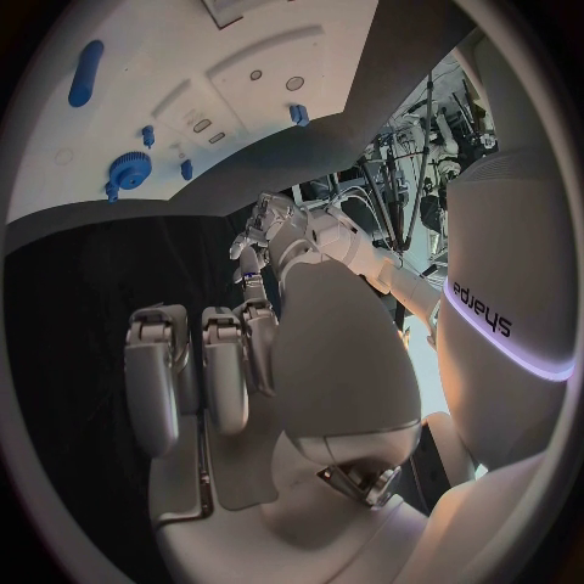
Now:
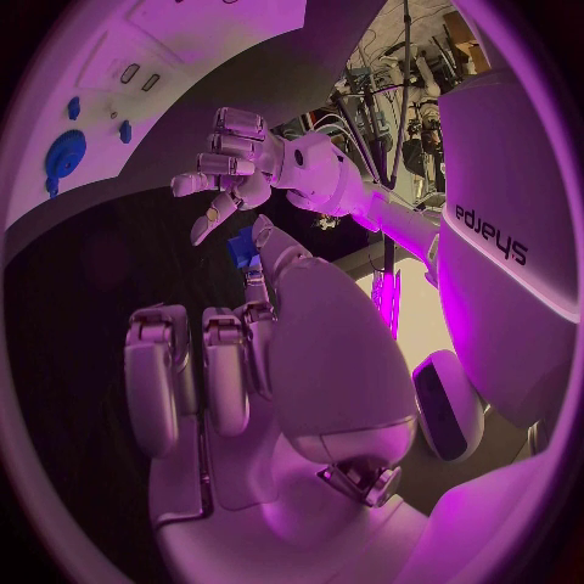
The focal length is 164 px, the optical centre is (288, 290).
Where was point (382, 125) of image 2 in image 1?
[402, 184]
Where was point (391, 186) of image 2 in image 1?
[405, 247]
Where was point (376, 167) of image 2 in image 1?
[393, 227]
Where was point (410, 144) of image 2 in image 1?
[427, 201]
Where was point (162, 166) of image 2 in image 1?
[206, 200]
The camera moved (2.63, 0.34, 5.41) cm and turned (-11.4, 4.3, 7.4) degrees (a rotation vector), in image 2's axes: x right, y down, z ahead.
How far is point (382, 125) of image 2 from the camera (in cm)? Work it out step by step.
In image 1: (402, 184)
Lens distortion: too large to triangulate
Depth by eye ≈ 95.3 cm
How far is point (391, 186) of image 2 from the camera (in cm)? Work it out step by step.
In image 1: (405, 247)
Lens distortion: too large to triangulate
Depth by eye ≈ 54.7 cm
